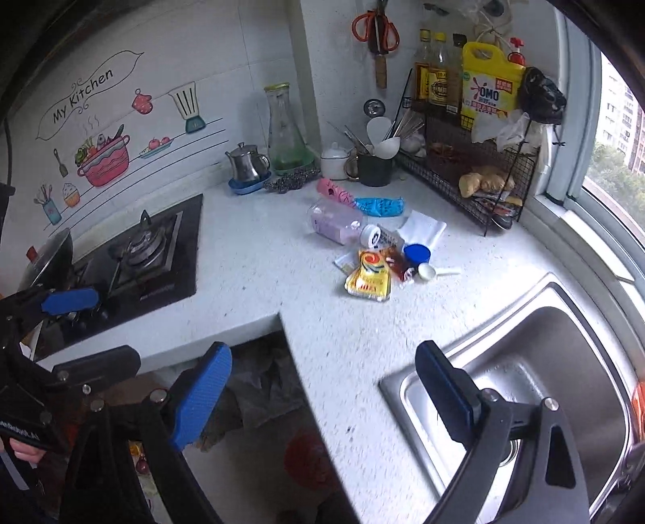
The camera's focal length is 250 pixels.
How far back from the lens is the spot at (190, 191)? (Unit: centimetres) 66.0
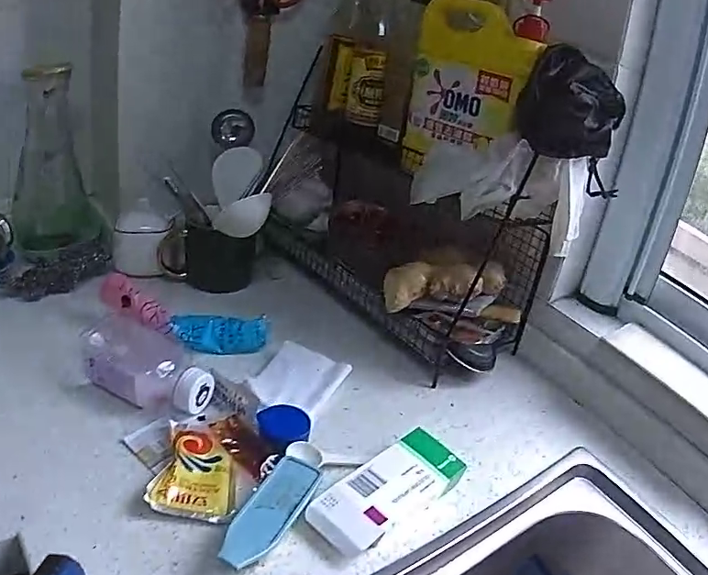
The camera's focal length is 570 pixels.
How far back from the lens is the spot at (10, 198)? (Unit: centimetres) 70.5
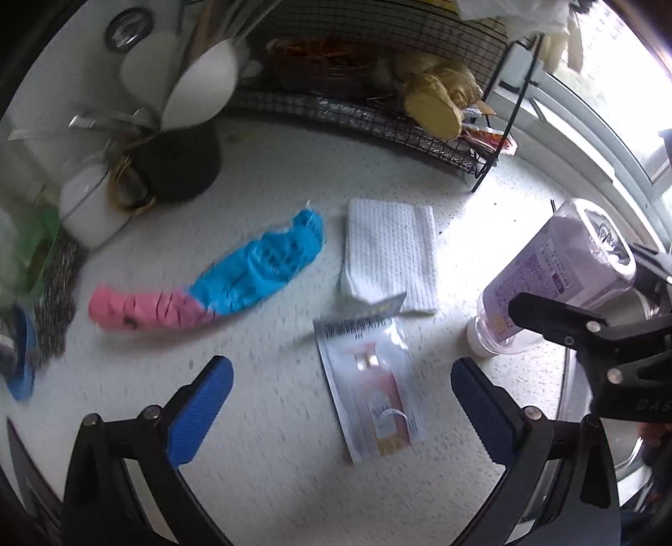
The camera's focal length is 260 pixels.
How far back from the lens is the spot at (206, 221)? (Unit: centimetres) 20.9
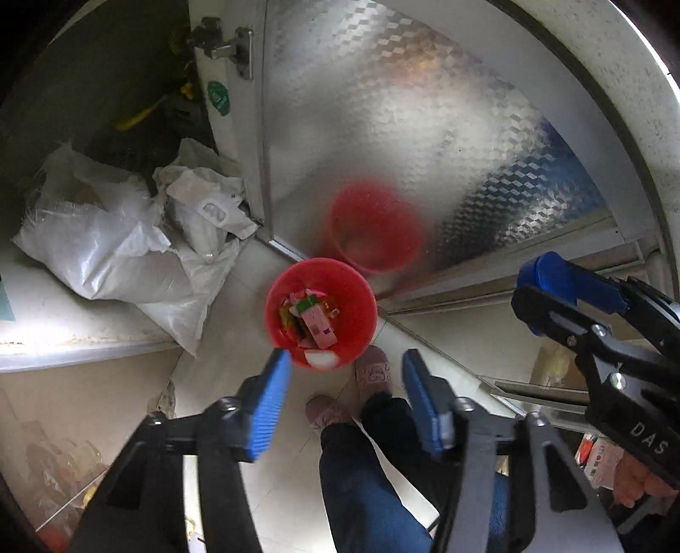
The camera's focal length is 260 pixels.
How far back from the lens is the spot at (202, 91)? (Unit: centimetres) 23.0
